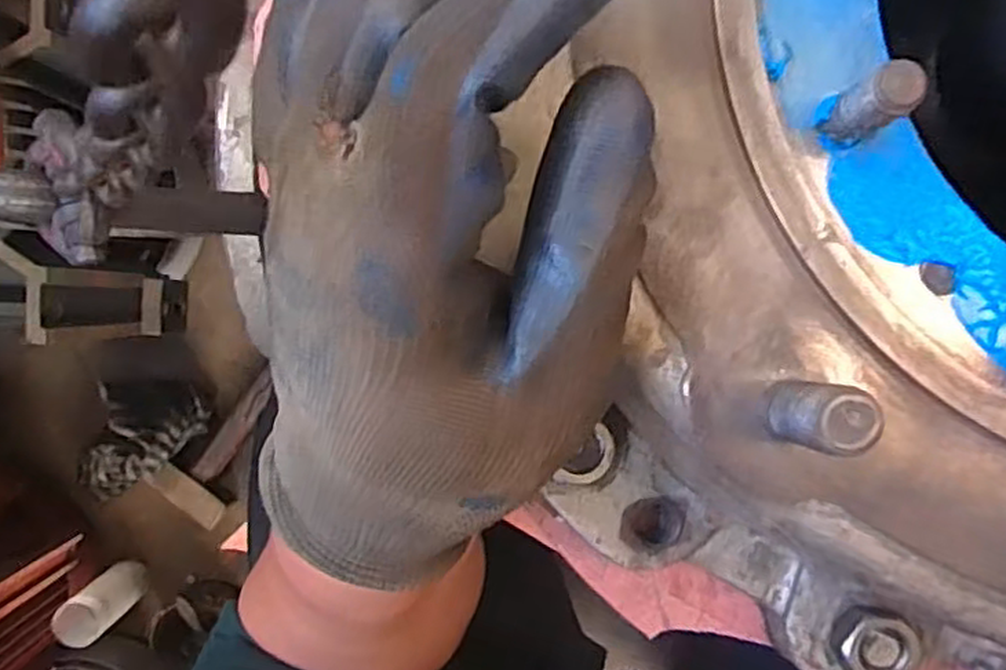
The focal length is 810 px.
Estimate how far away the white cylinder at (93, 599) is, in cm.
89.7
